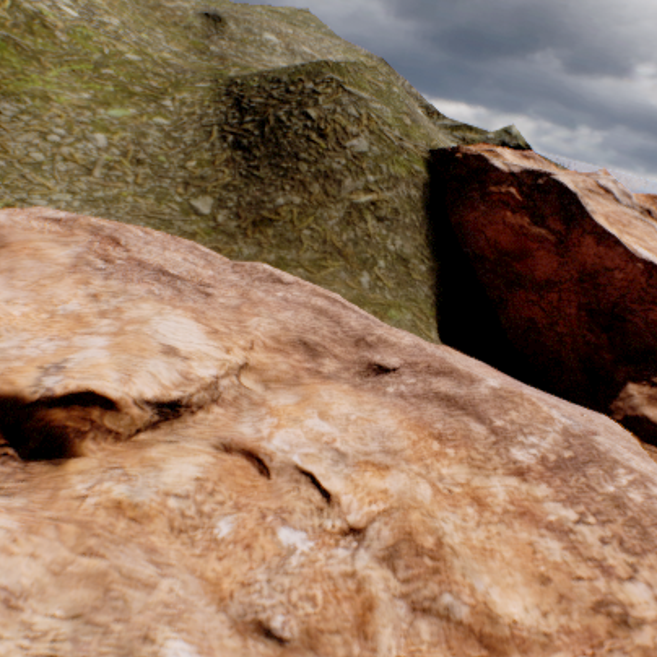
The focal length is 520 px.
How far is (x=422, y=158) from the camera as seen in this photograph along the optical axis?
115 feet

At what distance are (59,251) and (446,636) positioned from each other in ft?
64.2

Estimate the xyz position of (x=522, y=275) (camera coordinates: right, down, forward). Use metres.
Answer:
(11.72, -3.20, 29.82)

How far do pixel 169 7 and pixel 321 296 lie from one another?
57374mm

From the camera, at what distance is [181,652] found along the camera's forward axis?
10.4 metres

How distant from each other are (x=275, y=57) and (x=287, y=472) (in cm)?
5559

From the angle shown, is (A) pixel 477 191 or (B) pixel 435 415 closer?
(B) pixel 435 415

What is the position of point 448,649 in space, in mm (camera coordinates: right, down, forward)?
(2604, 6852, 10902)

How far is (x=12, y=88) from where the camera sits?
3255 cm

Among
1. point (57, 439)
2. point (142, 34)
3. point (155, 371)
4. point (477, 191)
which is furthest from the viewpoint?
point (142, 34)

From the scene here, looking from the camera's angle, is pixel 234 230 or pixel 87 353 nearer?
pixel 87 353

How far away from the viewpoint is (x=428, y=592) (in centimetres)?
1194

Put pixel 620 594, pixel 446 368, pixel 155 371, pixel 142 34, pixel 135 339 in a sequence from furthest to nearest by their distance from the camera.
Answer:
1. pixel 142 34
2. pixel 446 368
3. pixel 135 339
4. pixel 155 371
5. pixel 620 594

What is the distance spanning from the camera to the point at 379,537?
1320cm

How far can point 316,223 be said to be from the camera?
2938 cm

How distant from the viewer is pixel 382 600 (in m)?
11.8

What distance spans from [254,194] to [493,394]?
1863 centimetres

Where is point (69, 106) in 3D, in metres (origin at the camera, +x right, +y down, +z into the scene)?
(-15.00, -13.17, 33.06)

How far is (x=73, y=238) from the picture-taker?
75.4ft

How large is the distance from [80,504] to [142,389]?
3868 mm

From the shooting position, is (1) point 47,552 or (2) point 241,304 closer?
(1) point 47,552

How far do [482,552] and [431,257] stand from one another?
68.8 ft

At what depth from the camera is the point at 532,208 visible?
30.2 metres
